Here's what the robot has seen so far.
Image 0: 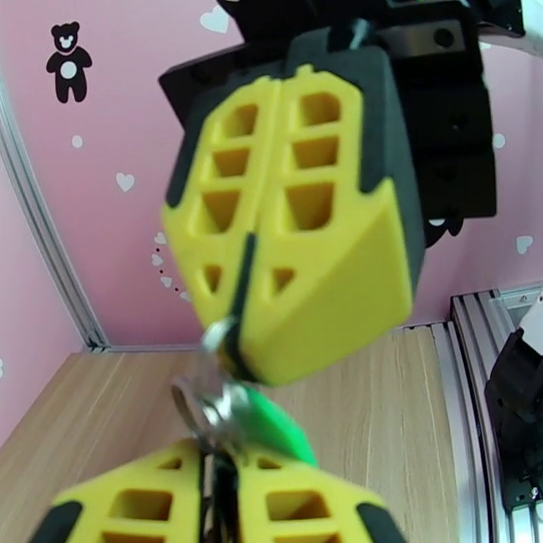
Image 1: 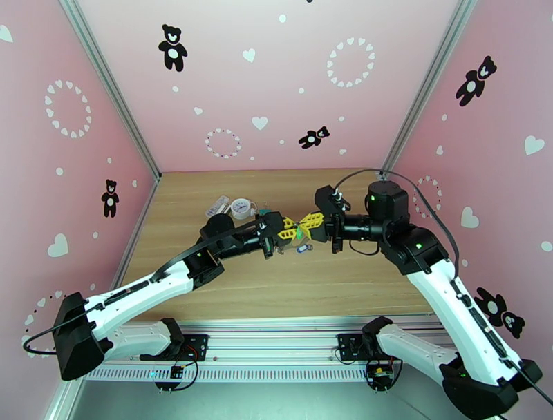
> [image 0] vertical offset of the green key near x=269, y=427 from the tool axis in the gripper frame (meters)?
0.019 up
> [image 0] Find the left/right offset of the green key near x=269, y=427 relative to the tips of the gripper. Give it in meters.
0.007 to the right
